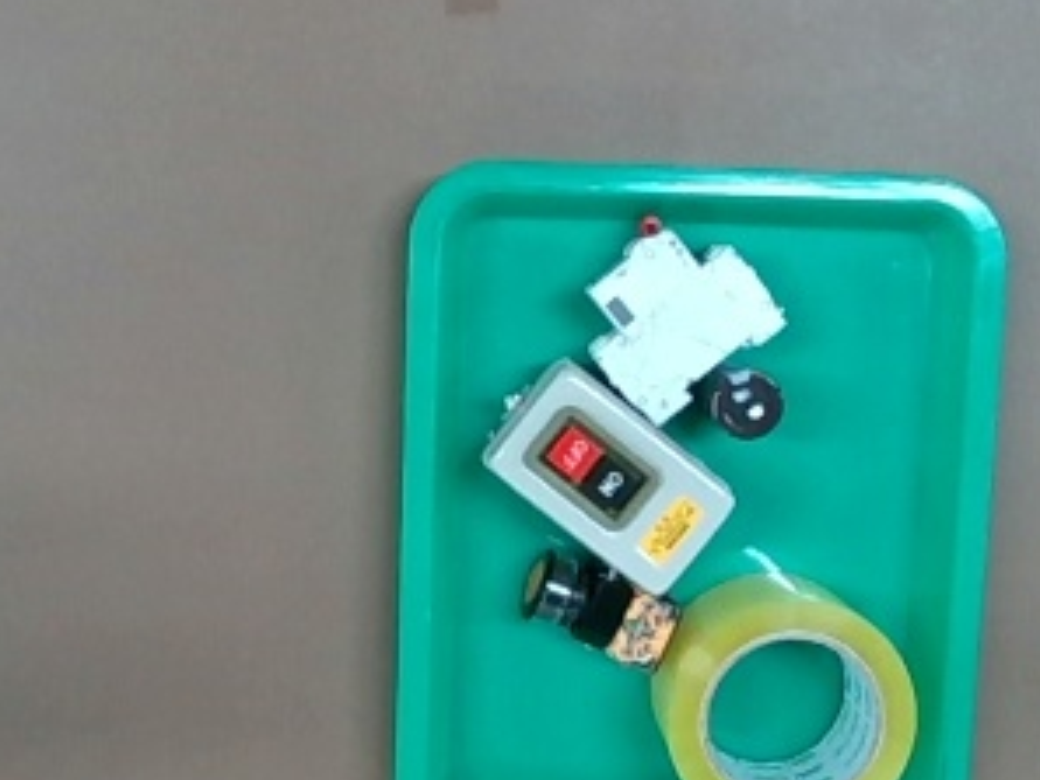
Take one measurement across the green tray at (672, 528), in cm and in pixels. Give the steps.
Actual size ≈ 26.2 cm
Edges: (405, 521), (986, 538)
Apparent size = √((986 - 405)² + (538 - 521)²) = 581 px
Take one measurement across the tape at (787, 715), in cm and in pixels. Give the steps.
Actual size ≈ 11.7 cm
Edges: (667, 655), (902, 772)
Apparent size = √((902 - 667)² + (772 - 655)²) = 263 px
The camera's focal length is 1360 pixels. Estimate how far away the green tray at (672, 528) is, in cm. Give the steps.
Distance from the camera = focal length · actual size / apparent size = 1360 · 26.2 / 581 = 61.3 cm
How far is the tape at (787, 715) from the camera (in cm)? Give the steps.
Distance from the camera = focal length · actual size / apparent size = 1360 · 11.7 / 263 = 60.5 cm
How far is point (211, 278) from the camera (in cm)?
62.1
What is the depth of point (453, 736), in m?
0.643
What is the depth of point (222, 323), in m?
0.623
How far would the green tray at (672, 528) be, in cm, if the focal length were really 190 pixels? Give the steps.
Distance from the camera = focal length · actual size / apparent size = 190 · 26.2 / 581 = 8.6 cm
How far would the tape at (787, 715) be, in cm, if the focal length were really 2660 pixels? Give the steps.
Distance from the camera = focal length · actual size / apparent size = 2660 · 11.7 / 263 = 118.3 cm
